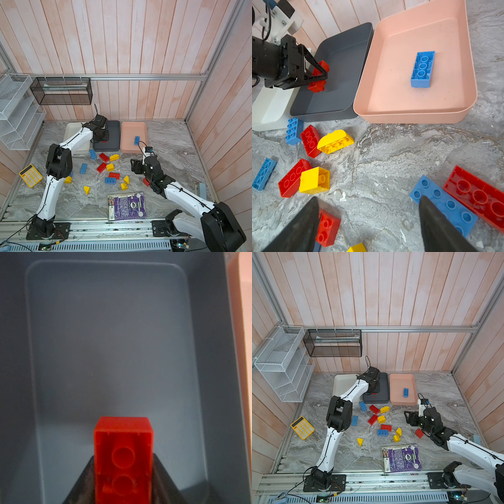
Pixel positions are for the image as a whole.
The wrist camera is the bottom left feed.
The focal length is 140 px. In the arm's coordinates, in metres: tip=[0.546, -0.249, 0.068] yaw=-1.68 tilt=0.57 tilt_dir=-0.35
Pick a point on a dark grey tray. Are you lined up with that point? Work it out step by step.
Dark grey tray: at (111, 328)
Going straight down, the gripper lands at: (121, 463)
Error right in the image ≈ -0.003 m
Error up in the image ≈ 0.105 m
Image right, in the arm's axes = (cos(yaw), sin(yaw)) = (cos(-1.68), sin(-1.68)) = (-0.109, -0.994)
Image up, in the arm's axes = (-sin(yaw), cos(yaw)) = (0.994, -0.109)
Move = error right · image right + error up · image up = -0.003 · (-0.109, -0.994) + 0.105 · (0.994, -0.109) = (0.105, -0.008) m
Target = tip + move = (0.546, -0.249) + (0.105, -0.008) = (0.651, -0.257) m
Length of the move = √(0.105² + (-0.008)²) = 0.105 m
Lined up (within 0.02 m)? 0.105 ≥ 0.02, so no
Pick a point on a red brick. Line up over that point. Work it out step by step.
Red brick: at (123, 448)
Going straight down, the gripper lands at: (121, 463)
Error right in the image ≈ -0.002 m
Error up in the image ≈ 0.016 m
Image right, in the arm's axes = (cos(yaw), sin(yaw)) = (cos(-1.68), sin(-1.68)) = (-0.109, -0.994)
Image up, in the arm's axes = (-sin(yaw), cos(yaw)) = (0.994, -0.109)
Move = error right · image right + error up · image up = -0.002 · (-0.109, -0.994) + 0.016 · (0.994, -0.109) = (0.016, 0.000) m
Target = tip + move = (0.546, -0.249) + (0.016, 0.000) = (0.562, -0.249) m
Length of the move = √(0.016² + 0.000²) = 0.016 m
Already lined up (within 0.02 m)? 0.016 < 0.02, so yes
